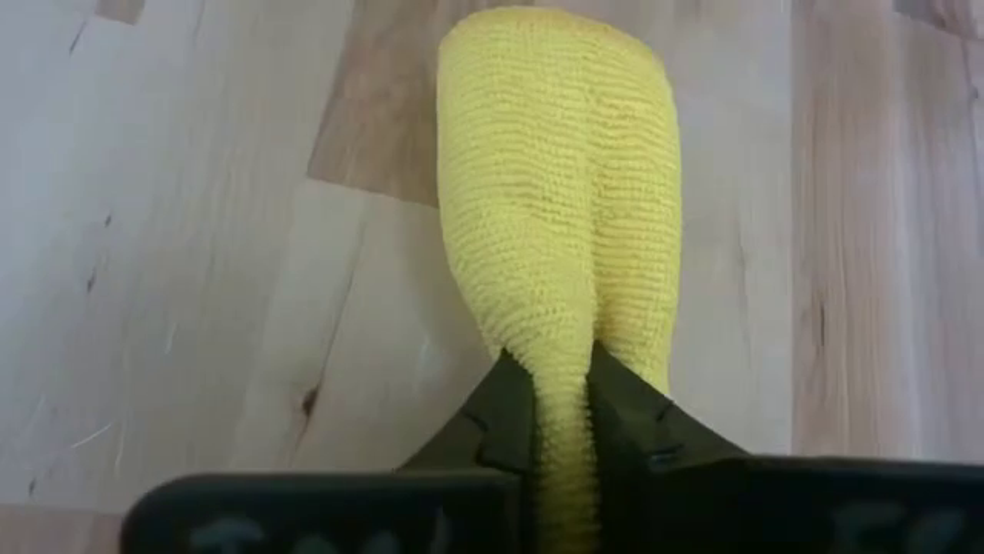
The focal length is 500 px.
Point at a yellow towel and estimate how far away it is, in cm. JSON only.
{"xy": [558, 143], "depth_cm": 10.3}
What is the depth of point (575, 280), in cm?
9.8
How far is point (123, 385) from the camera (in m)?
0.097
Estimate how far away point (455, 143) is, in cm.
10.5
